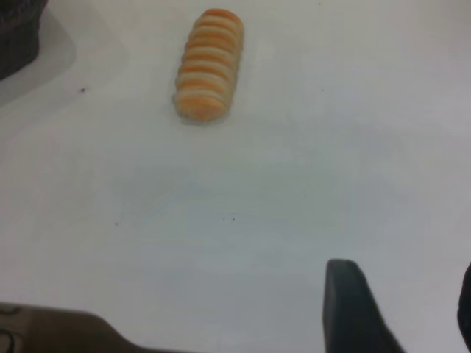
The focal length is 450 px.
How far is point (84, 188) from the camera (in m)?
0.456
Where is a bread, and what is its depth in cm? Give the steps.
Location: (207, 64)
Edges: (182, 58), (238, 72)
Size in the image = √((238 - 182)² + (72 - 58)²) = 58 px
Physical size ≈ 6.4 cm
Distance = focal length · physical size / size in the image = 450 · 6.4 / 58 = 49.7 cm
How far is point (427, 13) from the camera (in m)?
0.565
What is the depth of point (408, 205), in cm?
45.0
